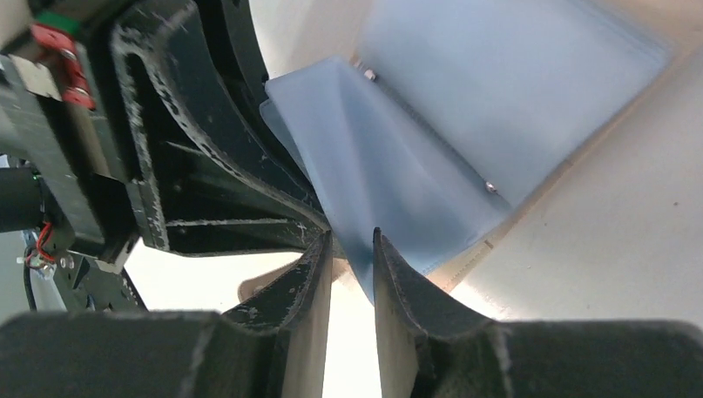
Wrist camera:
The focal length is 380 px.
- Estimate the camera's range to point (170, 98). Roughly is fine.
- 0.09 metres
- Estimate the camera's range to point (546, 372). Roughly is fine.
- 0.03 metres
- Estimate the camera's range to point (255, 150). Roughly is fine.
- 0.13 metres
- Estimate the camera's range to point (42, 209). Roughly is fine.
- 0.37 metres
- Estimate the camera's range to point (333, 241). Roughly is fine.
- 0.15 metres
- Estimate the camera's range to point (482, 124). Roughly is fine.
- 0.14 metres
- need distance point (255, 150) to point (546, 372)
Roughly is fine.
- 0.11 metres
